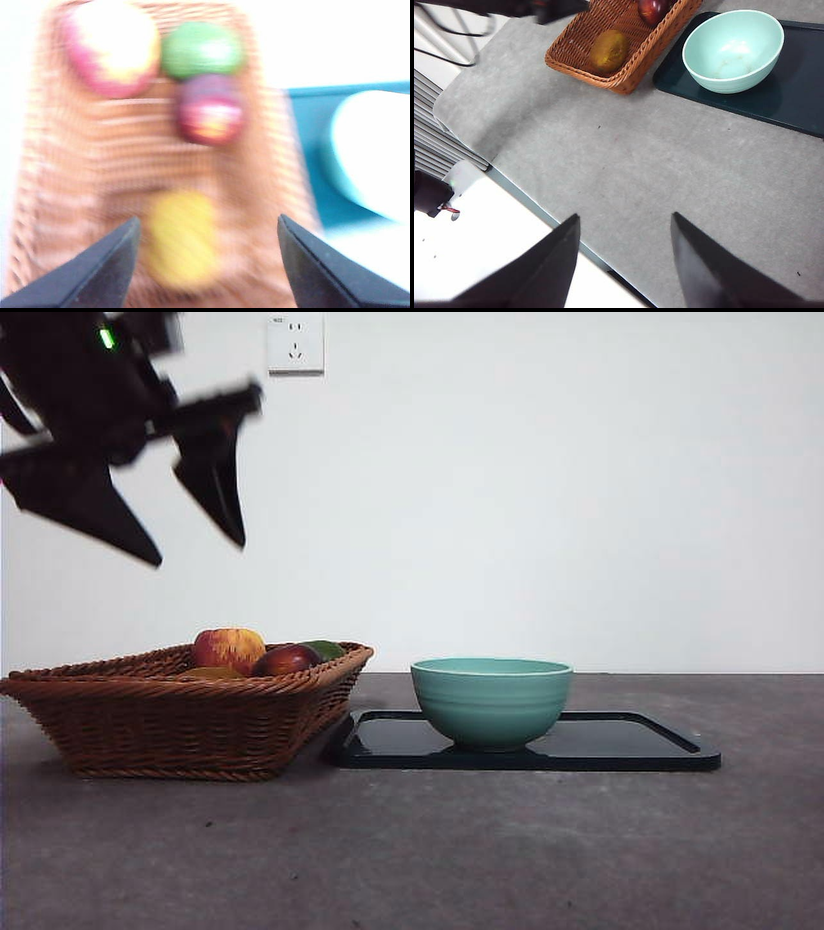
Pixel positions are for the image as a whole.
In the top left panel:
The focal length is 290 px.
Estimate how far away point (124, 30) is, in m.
0.234
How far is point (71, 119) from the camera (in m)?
0.246
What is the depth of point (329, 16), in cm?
39.8
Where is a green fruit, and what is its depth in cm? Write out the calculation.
Pixel: (202, 49)
Edge pixels: (161, 54), (239, 43)
Size in pixels = √((239 − 161)² + (54 − 43)²) = 79 px
Real size ≈ 7.3 cm
Depth = focal length × real size ÷ size in pixels = 290 × 7.3 ÷ 79 = 26.8 cm
